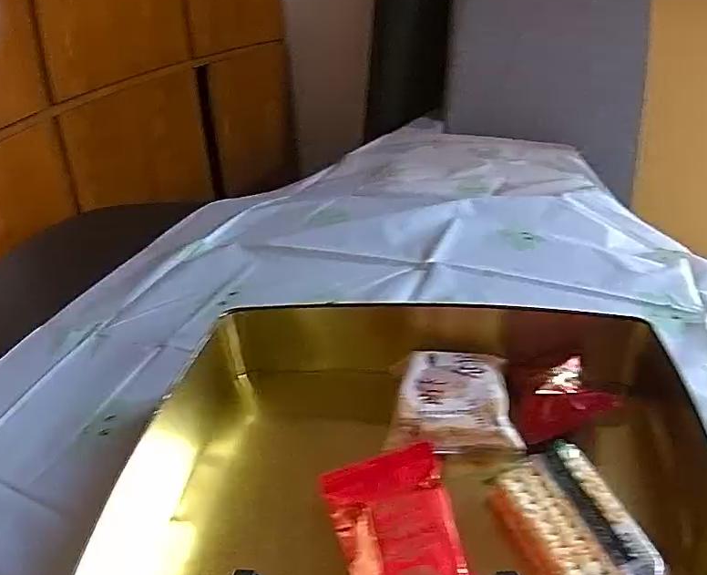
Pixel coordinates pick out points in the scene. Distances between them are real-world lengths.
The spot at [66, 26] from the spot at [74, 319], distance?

The direct distance between the spot at [66, 26] and the spot at [74, 319] works out to 61.9 cm.

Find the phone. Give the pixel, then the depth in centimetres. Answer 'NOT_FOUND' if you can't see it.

NOT_FOUND

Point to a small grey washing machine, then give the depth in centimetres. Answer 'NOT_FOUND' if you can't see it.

NOT_FOUND

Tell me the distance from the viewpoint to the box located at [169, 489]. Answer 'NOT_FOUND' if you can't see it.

By my estimate, the box located at [169, 489] is 27.8 cm from the camera.

